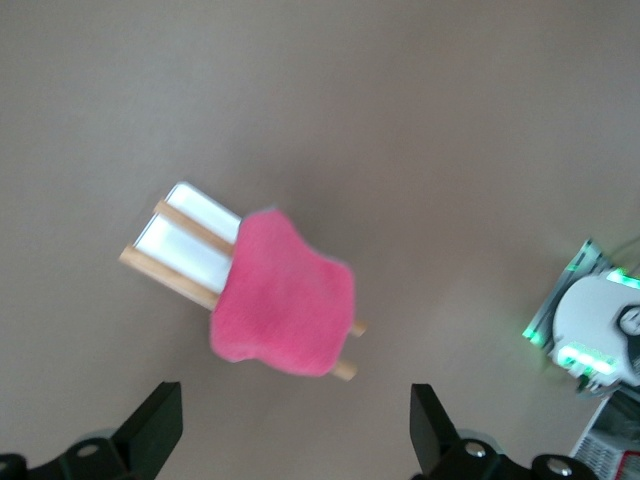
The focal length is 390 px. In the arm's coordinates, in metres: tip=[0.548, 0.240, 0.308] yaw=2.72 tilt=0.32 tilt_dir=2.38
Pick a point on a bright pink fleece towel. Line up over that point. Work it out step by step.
Bright pink fleece towel: pixel (283, 314)
Going straight down, the gripper lands at: (249, 279)
Offset right in the picture ≈ 0.029 m
Offset up in the picture ≈ -0.036 m
Picture right, in the arm's axes = (cos(yaw), sin(yaw)) = (cos(2.72), sin(2.72)) = (-0.912, 0.409)
Picture up, in the arm's axes = (-sin(yaw), cos(yaw)) = (-0.409, -0.912)
Move = offset right × picture right + offset up × picture up = 0.029 × (-0.912, 0.409) + (-0.036) × (-0.409, -0.912) = (-0.012, 0.045) m
Target = tip + move = (0.548, 0.240) + (-0.012, 0.045) = (0.536, 0.285) m
Distance to move = √((-0.012)² + 0.045²) = 0.047 m
Lined up before the move (within 0.02 m)? 0.047 ≥ 0.02, so no
